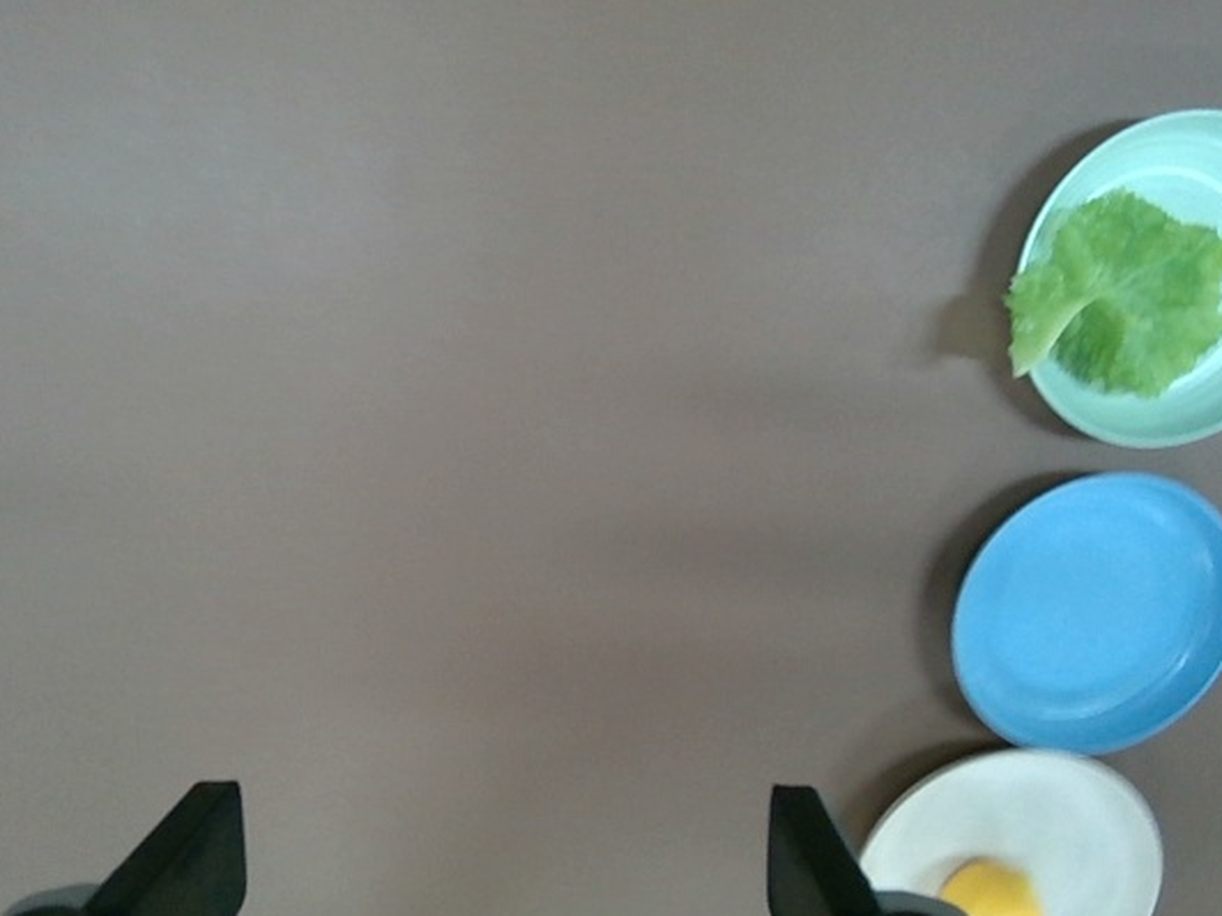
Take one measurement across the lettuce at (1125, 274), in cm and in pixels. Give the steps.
Actual size ≈ 11.8 cm
Edge pixels: (1099, 392), (1142, 199)
Size in pixels = √((1142 − 1099)² + (392 − 199)²) = 198 px
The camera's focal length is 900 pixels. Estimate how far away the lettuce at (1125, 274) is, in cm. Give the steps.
Depth = focal length × actual size / size in pixels = 900 × 11.8 / 198 = 53.6 cm
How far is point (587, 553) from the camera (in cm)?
58.7
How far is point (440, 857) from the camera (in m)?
0.640
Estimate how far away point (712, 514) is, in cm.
58.5
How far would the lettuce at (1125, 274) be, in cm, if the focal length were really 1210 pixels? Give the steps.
Depth = focal length × actual size / size in pixels = 1210 × 11.8 / 198 = 72.1 cm
